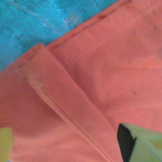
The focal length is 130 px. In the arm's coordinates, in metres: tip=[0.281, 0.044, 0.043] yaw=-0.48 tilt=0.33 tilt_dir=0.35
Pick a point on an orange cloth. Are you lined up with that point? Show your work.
Orange cloth: pixel (68, 101)
Spot straight below the gripper: (59, 116)
Offset right in the image ≈ 0.007 m
Offset up in the image ≈ 0.014 m
Image right, in the arm's axes = (cos(yaw), sin(yaw)) = (cos(-0.48), sin(-0.48)) = (0.887, -0.462)
Image up, in the arm's axes = (-sin(yaw), cos(yaw)) = (0.462, 0.887)
Move = offset right · image right + offset up · image up = 0.007 · (0.887, -0.462) + 0.014 · (0.462, 0.887) = (0.013, 0.009) m
Target = tip + move = (0.281, 0.044) + (0.013, 0.009) = (0.294, 0.053) m
Length of the move = √(0.013² + 0.009²) = 0.016 m
Lined up (within 0.02 m)? 0.016 < 0.02, so yes
